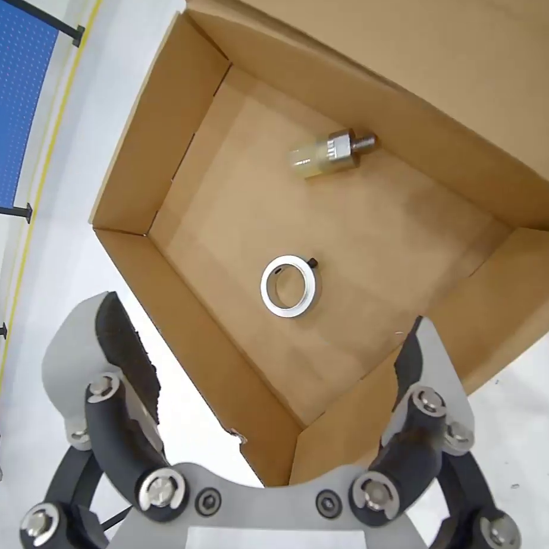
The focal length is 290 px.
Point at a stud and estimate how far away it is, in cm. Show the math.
Pixel: (326, 154)
Edge pixels: (290, 163), (378, 141)
Span in the image = √((378 - 290)² + (163 - 141)²) = 91 px
Real span ≈ 6.4 cm
Distance from the camera = focal length × real span / span in the image = 290 × 6.4 / 91 = 20.4 cm
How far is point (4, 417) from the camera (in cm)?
267.8
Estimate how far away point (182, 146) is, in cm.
28.2
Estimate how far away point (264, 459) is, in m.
0.196
